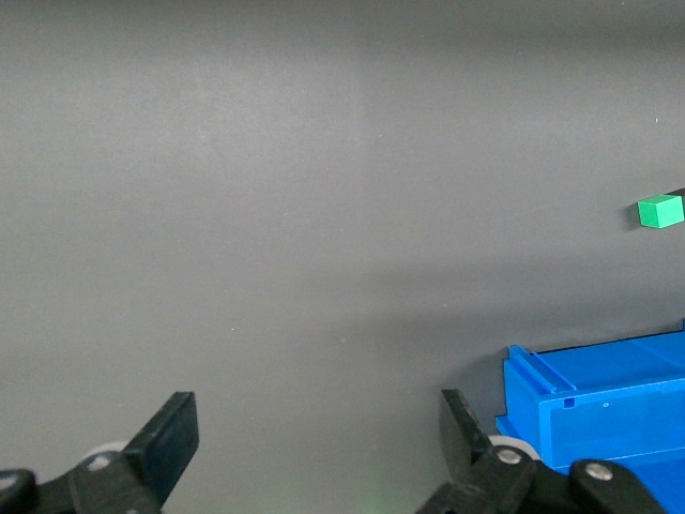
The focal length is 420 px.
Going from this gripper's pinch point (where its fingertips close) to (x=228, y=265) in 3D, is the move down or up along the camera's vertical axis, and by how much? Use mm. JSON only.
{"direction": "up", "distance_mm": 57}

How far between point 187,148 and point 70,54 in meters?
0.178

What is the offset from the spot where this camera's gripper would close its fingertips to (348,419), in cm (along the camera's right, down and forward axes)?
(1.4, 17.9, 46.9)

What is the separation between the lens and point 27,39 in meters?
0.508

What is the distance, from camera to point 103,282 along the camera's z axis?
575 millimetres

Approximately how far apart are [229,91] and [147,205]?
0.612 feet

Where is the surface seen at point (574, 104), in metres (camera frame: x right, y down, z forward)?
(0.306, -0.210, 0.550)

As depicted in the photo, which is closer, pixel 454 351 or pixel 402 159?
pixel 402 159

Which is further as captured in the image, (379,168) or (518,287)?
(518,287)

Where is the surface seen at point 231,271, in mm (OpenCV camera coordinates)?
(-159, 14, 579)

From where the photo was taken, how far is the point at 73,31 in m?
0.508

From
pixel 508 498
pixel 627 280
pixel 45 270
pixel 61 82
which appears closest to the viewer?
pixel 508 498

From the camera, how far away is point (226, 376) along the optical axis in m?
0.612

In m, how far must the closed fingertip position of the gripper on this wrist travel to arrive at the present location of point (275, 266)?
0.429

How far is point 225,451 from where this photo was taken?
0.637 m

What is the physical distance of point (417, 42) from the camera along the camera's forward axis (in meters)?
0.526

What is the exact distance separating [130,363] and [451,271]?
0.484 meters

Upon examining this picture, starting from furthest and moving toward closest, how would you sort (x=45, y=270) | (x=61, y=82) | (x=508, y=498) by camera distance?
(x=45, y=270) > (x=61, y=82) > (x=508, y=498)

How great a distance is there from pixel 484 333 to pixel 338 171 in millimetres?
317

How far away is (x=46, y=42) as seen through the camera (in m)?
0.509

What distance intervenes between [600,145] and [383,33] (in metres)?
0.330

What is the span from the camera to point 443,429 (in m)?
0.145

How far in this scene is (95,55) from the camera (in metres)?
0.515

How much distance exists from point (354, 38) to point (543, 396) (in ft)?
1.628

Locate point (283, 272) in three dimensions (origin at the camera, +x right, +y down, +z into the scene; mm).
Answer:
(-88, 15, 582)

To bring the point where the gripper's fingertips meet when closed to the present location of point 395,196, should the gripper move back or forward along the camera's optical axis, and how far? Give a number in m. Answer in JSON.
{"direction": "forward", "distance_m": 0.402}

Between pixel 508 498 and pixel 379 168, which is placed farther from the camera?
pixel 379 168
